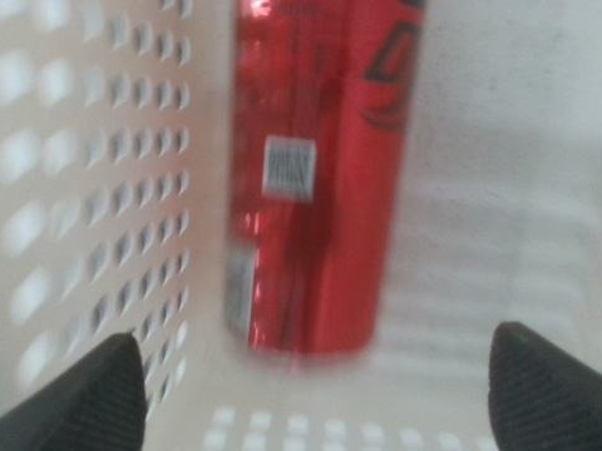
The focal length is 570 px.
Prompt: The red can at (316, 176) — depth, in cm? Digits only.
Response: 18.6

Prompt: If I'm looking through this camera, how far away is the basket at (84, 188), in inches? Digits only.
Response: 6.1

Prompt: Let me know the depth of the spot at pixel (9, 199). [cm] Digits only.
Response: 12.5

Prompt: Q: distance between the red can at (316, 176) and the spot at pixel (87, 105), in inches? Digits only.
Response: 2.8

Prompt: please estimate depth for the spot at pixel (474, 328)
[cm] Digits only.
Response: 23.0

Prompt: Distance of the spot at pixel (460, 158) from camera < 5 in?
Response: no

